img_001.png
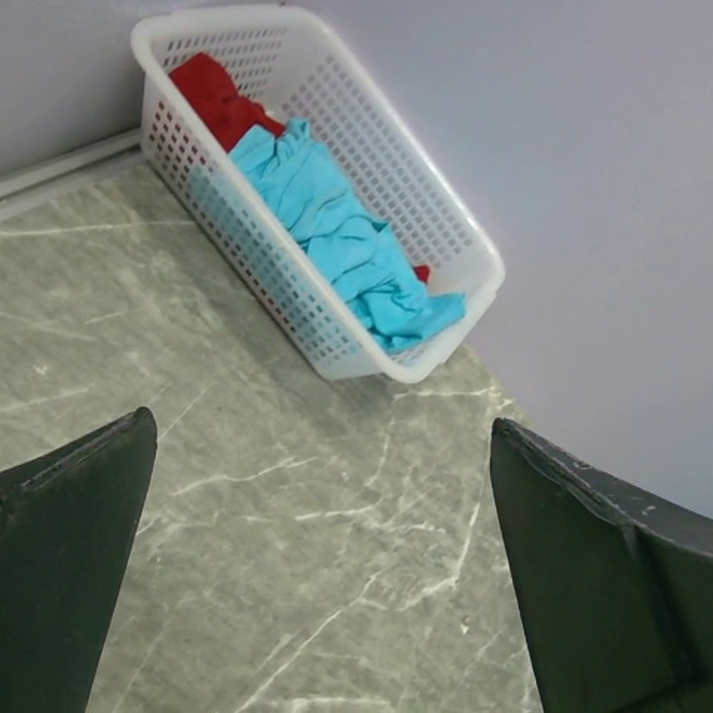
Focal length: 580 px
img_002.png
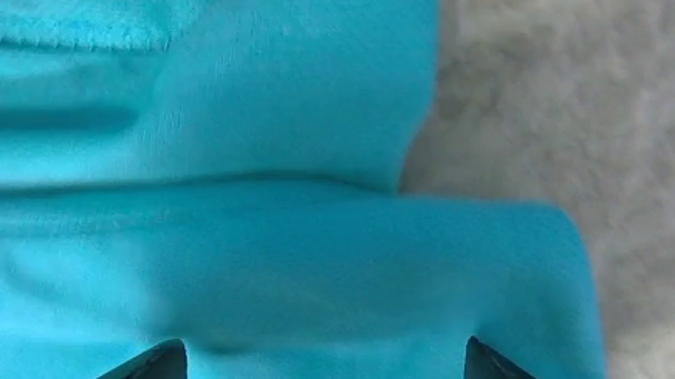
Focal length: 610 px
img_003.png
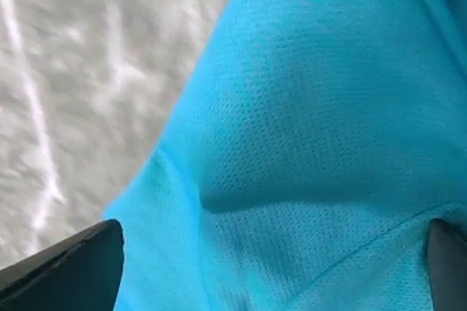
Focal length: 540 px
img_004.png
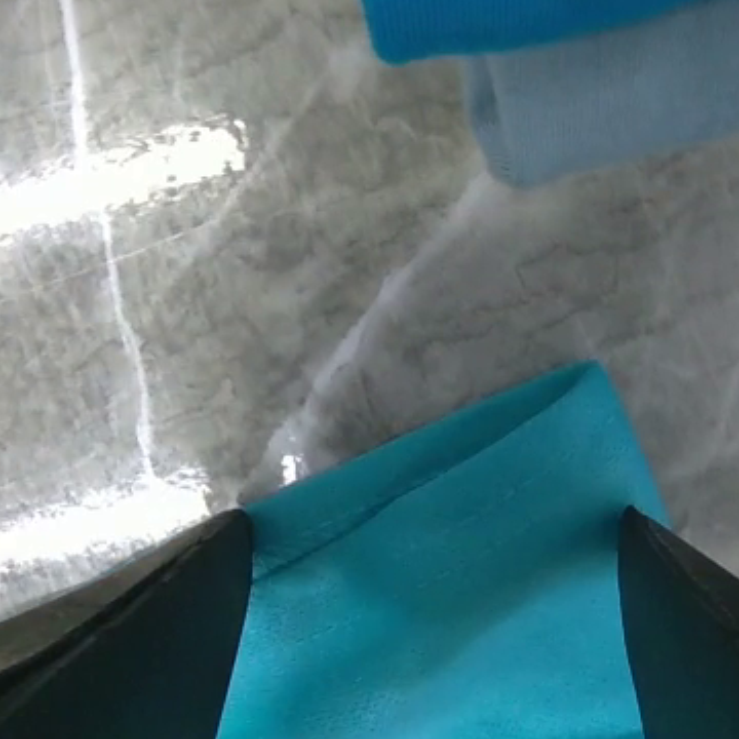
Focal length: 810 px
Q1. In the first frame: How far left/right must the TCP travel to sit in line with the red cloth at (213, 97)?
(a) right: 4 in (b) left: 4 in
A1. b

